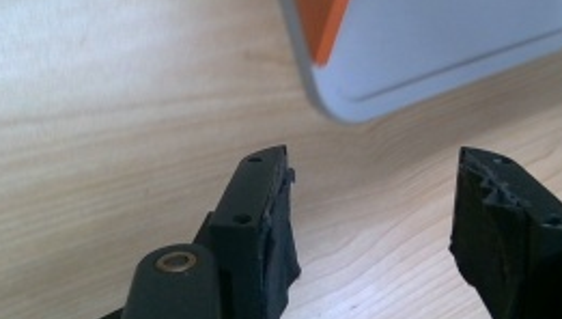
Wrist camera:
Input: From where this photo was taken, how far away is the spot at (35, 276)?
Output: 17.5 cm.
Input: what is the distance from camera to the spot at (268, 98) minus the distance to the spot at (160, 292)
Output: 13.9 cm.
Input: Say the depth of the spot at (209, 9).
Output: 19.5 cm.
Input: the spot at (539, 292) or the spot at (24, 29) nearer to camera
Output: The spot at (539, 292).
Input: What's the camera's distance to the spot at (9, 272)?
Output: 17.2 cm.
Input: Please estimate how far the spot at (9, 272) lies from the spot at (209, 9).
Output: 12.3 cm.
